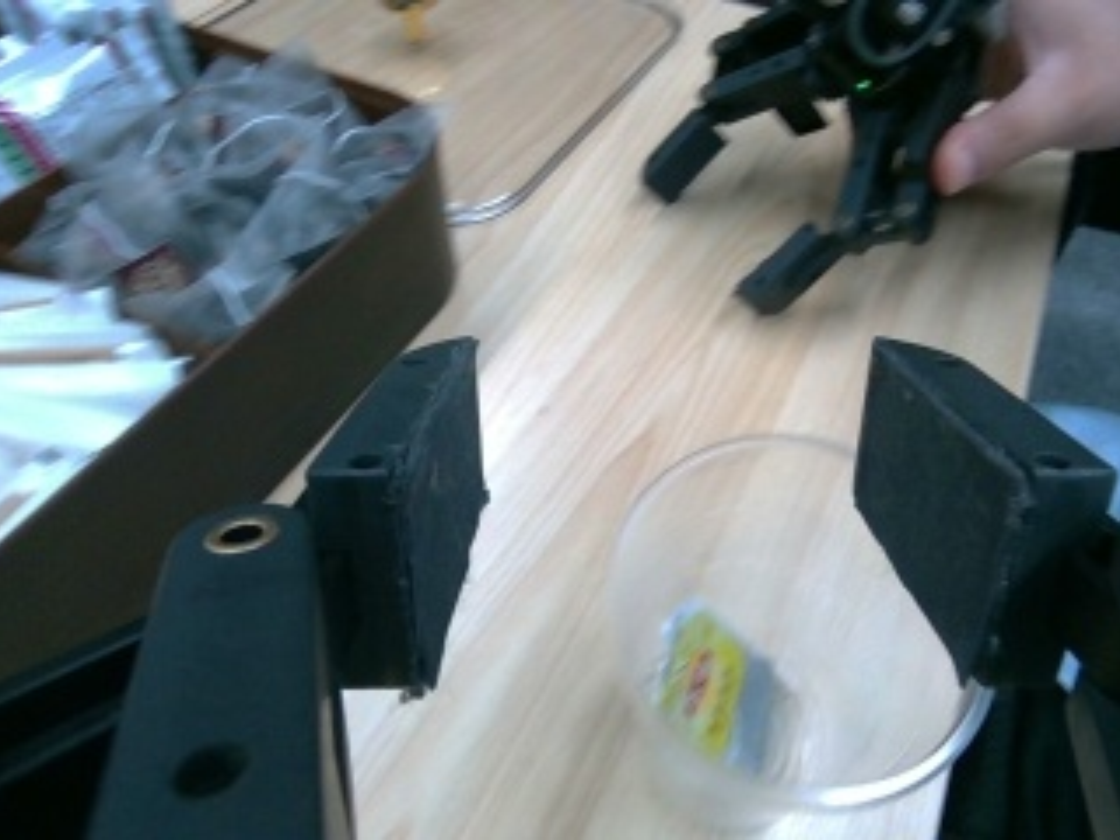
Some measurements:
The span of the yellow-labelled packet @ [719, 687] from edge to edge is 3 centimetres.
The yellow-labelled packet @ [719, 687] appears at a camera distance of 22 centimetres.
